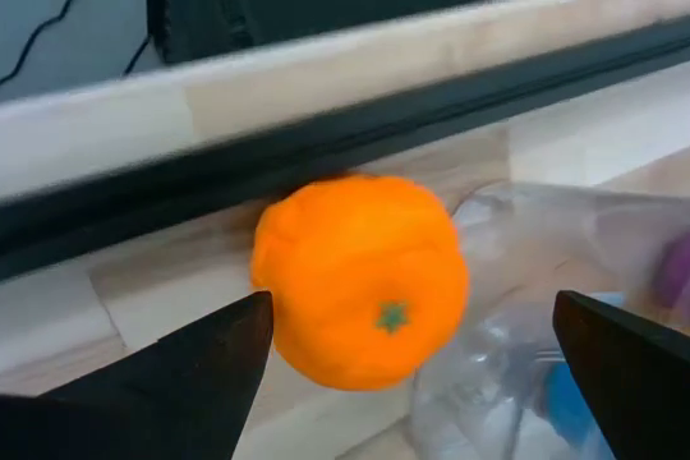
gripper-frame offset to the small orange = 0.015 m left, 0.009 m up, 0.005 m forward
